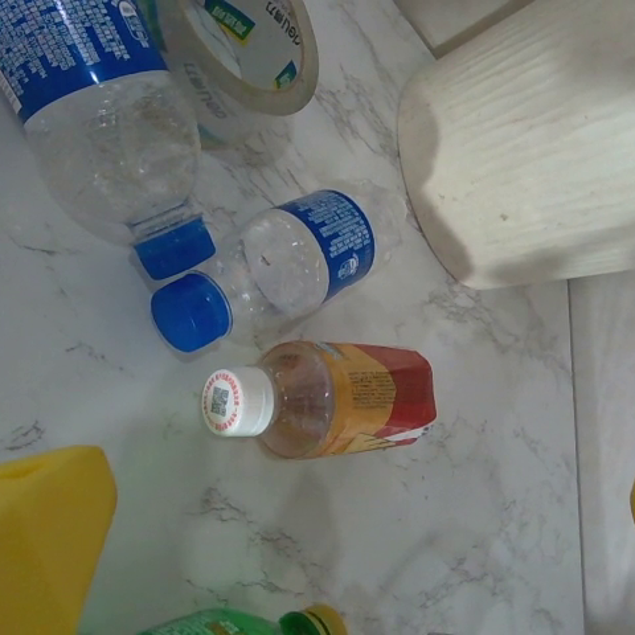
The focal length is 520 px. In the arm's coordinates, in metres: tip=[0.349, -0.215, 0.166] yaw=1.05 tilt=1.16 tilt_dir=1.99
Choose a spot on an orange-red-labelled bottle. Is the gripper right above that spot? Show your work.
Orange-red-labelled bottle: at (343, 397)
Spot straight below the gripper: (25, 473)
Error right in the image ~ 0.105 m
Error up in the image ~ 0.037 m
Image right, in the arm's axes = (cos(yaw), sin(yaw)) = (cos(1.05), sin(1.05)) = (0.498, 0.867)
Image up, in the arm's axes = (-sin(yaw), cos(yaw)) = (-0.867, 0.498)
Move = error right * image right + error up * image up = 0.105 * (0.498, 0.867) + 0.037 * (-0.867, 0.498) = (0.020, 0.109) m
New position = tip + move = (0.349, -0.215) + (0.020, 0.109) = (0.369, -0.106) m
Length of the move = sqrt(0.020**2 + 0.109**2) = 0.111 m
Lined up (within 0.02 m)? 0.111 >= 0.02, so no
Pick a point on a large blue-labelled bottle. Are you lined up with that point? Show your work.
Large blue-labelled bottle: at (91, 93)
Spot straight below the gripper: (25, 473)
Error right in the image ~ -0.025 m, ignoring height (the point only appears right of the landing spot because of the viewpoint)
Error up in the image ~ 0.122 m
Image right, in the arm's axes = (cos(yaw), sin(yaw)) = (cos(1.05), sin(1.05)) = (0.498, 0.867)
Image up, in the arm's axes = (-sin(yaw), cos(yaw)) = (-0.867, 0.498)
Move = error right * image right + error up * image up = -0.025 * (0.498, 0.867) + 0.122 * (-0.867, 0.498) = (-0.118, 0.039) m
New position = tip + move = (0.349, -0.215) + (-0.118, 0.039) = (0.231, -0.176) m
Length of the move = sqrt((-0.118)**2 + 0.039**2) = 0.124 m
Lined up (within 0.02 m)? 0.124 >= 0.02, so no
